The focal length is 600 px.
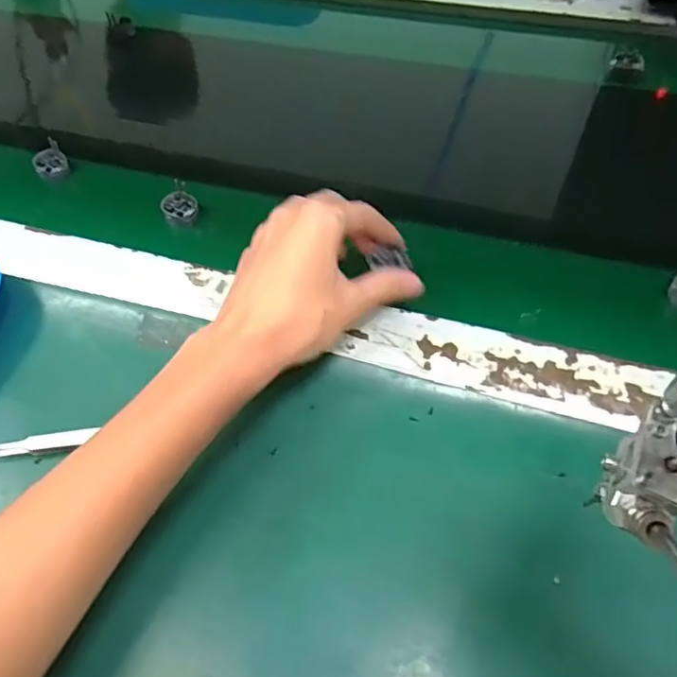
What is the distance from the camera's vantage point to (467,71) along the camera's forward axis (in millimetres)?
1137

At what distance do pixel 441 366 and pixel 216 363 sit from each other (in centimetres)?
14.8

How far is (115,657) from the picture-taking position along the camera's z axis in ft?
0.93

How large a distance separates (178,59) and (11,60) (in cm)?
43.5

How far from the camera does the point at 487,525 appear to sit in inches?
12.66

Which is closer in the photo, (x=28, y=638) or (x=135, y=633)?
(x=28, y=638)

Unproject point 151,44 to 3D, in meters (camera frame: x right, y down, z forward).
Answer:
(-0.362, -0.570, 1.118)

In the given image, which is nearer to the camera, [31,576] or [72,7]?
[31,576]

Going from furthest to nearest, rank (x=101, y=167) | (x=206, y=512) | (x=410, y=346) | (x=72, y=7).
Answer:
(x=72, y=7) > (x=101, y=167) > (x=410, y=346) > (x=206, y=512)

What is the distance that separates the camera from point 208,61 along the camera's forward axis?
1303 millimetres

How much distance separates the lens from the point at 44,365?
38.1 cm

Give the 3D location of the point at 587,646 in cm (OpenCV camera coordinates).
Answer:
(11.3, 14.0, 28.8)

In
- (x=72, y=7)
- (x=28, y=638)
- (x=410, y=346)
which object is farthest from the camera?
(x=72, y=7)

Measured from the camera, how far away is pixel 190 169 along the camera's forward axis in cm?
82.4

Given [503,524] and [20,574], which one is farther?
[503,524]

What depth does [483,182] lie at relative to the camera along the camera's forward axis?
4.081 feet

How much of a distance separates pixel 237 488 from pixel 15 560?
11.9cm

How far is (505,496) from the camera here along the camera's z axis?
328mm

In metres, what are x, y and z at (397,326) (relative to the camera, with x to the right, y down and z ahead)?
(0.038, -0.008, 0.391)

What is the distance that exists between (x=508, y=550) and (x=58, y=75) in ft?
4.42

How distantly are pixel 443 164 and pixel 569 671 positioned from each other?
110.8cm

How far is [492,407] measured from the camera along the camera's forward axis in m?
0.35

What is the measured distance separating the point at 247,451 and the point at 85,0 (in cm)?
114.6
